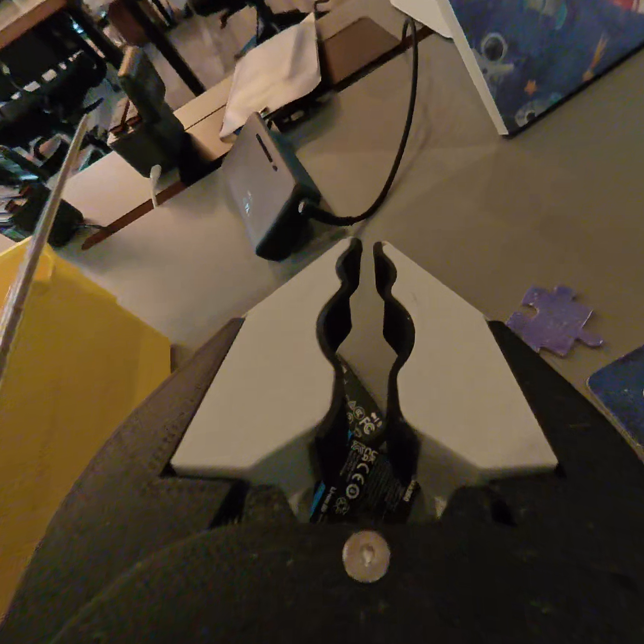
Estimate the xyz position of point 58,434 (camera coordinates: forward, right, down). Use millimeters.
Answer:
(185, -106, 44)

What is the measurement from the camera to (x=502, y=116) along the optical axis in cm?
22.5

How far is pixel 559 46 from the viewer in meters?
0.21

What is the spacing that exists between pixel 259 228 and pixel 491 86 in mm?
173

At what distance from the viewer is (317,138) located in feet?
1.09

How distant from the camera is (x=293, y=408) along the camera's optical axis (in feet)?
0.25

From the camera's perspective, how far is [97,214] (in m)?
0.45

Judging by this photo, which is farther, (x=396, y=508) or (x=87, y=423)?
(x=87, y=423)

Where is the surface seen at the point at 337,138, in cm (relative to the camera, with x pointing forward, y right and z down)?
(32.2, 1.6, -15.7)

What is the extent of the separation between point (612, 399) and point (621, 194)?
11.2cm

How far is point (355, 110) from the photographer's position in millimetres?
328

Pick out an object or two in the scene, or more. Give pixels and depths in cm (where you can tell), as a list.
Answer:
- black cable [408, 124]
- yellow bin [30, 376]: 18.2 cm

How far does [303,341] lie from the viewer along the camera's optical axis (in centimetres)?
9.2

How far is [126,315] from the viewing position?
259 millimetres

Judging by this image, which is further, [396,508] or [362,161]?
[362,161]

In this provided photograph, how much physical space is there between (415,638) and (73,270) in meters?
0.24

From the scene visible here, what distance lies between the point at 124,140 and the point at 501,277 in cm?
37.3
